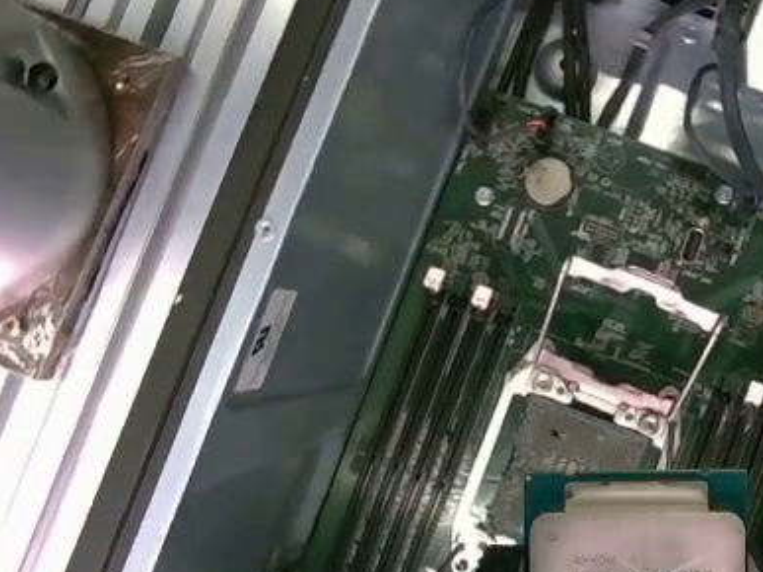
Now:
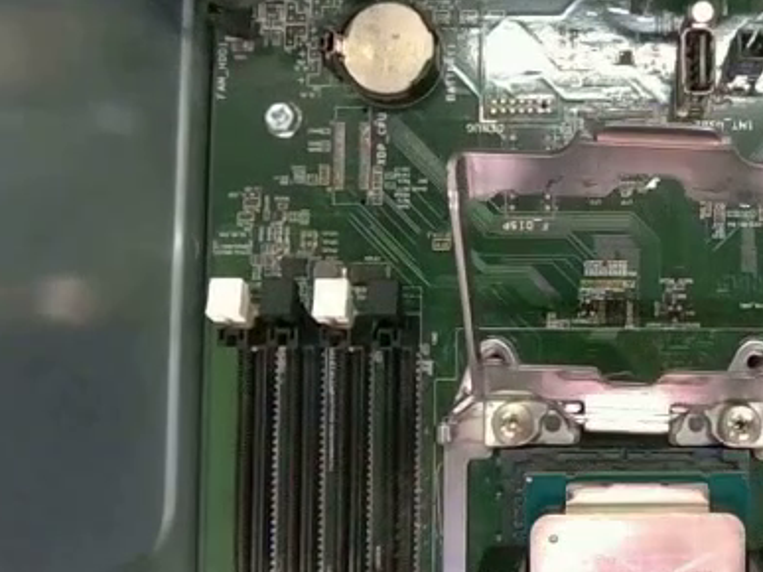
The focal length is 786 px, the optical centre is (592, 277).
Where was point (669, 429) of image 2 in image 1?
[615, 413]
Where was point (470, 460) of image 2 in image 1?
[515, 393]
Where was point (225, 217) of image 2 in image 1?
[439, 232]
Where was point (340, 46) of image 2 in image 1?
[526, 173]
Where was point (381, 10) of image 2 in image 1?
[552, 162]
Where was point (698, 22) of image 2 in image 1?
[699, 227]
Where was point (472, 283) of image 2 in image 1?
[546, 309]
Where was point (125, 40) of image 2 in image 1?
[434, 147]
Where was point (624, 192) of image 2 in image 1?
[635, 293]
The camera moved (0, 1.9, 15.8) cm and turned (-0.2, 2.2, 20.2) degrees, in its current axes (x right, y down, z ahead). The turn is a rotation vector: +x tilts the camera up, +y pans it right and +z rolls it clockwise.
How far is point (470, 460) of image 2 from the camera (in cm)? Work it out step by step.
Match in image 1: (515, 393)
Lens distortion: small
With the camera's turn undone = (515, 393) rotated by (0.2, -2.2, -20.2) degrees = (530, 415)
Disparity in x = 530 - 470 = 60 px
Pixels from centre = 530 - 592 = -62 px
Depth = (focal length · move right - pixels from centre · move ahead) / disparity = (786 · 0 - (-62) · 15.8) / 60 = (0 - (-979.6)) / 60 = 979.6 / 60 = 16.3 cm
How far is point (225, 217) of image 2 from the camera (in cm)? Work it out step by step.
Match in image 1: (439, 232)
Lens distortion: small
With the camera's turn undone = (439, 232) rotated by (0.2, -2.2, -20.2) degrees = (401, 290)
Disparity in x = 401 - 225 = 176 px
Pixels from centre = 401 - 592 = -191 px
Depth = (focal length · move right - pixels from centre · move ahead) / disparity = (786 · 0 - (-191) · 15.8) / 176 = (0 - (-3017.8)) / 176 = 3017.8 / 176 = 17.1 cm
